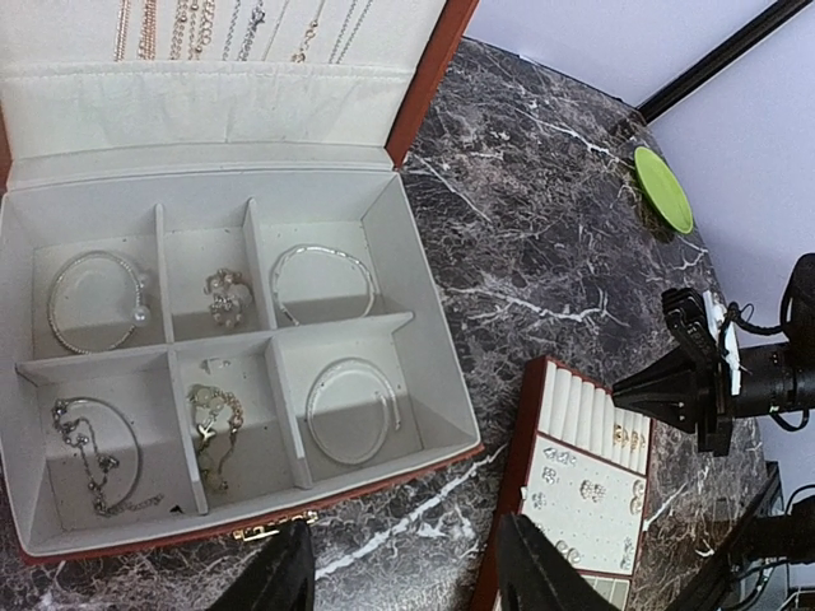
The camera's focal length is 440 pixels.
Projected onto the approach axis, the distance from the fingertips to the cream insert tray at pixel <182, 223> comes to 7 in.
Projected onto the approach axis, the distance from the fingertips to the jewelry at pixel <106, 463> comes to 3 in.
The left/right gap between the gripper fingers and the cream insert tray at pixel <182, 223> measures 5 in left.
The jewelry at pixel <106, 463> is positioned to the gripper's left.
